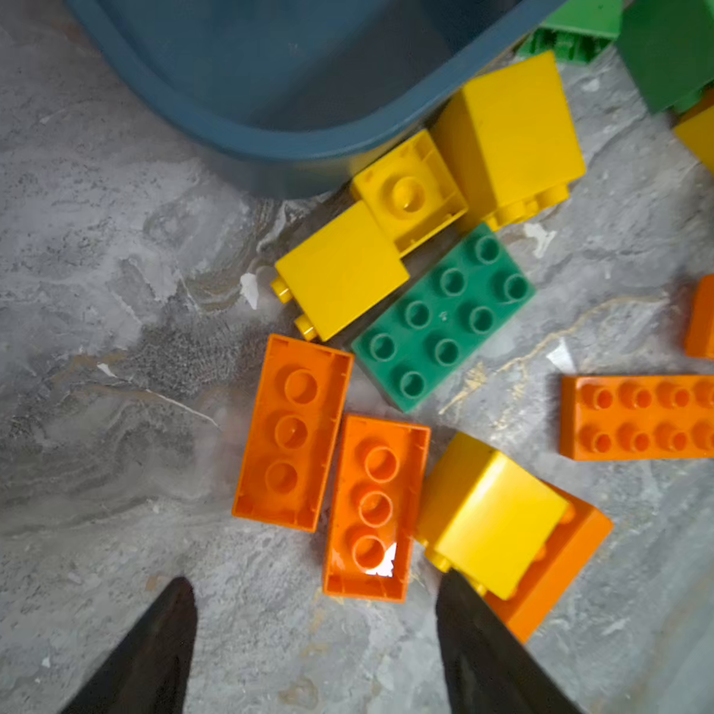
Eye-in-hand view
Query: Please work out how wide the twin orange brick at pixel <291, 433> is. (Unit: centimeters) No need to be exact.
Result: 3 centimeters.
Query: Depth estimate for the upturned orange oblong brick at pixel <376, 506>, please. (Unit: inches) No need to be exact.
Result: 6 inches.
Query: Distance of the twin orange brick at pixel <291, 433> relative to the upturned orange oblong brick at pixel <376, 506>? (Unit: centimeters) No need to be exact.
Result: 4 centimeters.
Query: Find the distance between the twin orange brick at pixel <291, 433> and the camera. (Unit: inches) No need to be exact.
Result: 6 inches.
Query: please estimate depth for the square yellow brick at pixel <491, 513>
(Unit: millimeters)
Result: 137 millimeters.
